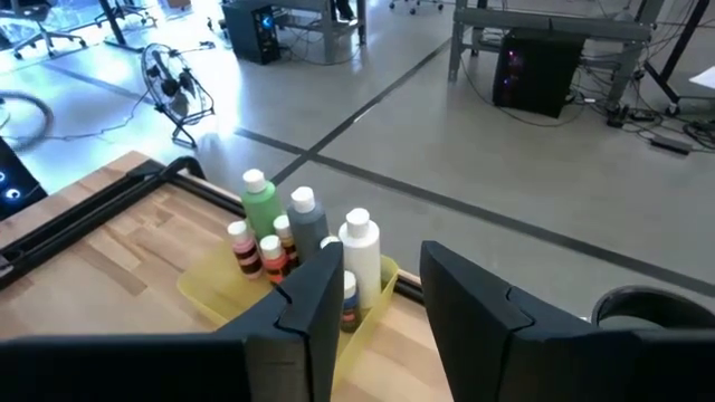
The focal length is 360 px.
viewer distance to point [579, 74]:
2.7 m
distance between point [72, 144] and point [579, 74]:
3.7 m
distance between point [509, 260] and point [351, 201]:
0.8 m
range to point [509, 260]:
1.6 m
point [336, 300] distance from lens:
0.1 m
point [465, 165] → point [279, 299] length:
2.2 m
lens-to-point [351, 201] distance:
2.0 m
